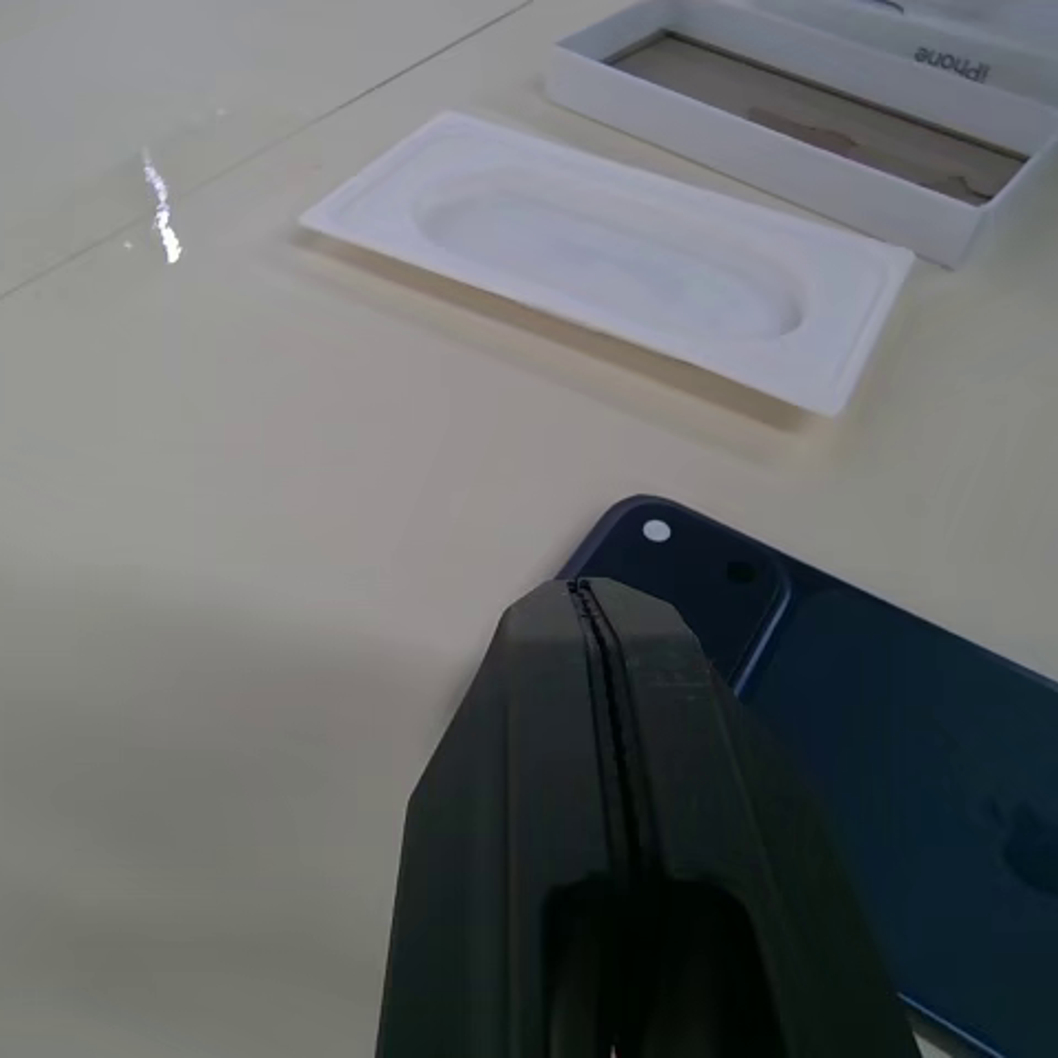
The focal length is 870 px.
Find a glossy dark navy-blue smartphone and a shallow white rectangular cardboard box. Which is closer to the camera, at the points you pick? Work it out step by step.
Glossy dark navy-blue smartphone: pixel (1019, 825), depth: about 15.6 cm
Shallow white rectangular cardboard box: pixel (770, 298), depth: about 26.2 cm
Compare the depths: 15.6 < 26.2
Closer: glossy dark navy-blue smartphone
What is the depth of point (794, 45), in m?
0.359
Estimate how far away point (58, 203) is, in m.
0.278
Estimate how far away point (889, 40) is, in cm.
38.0
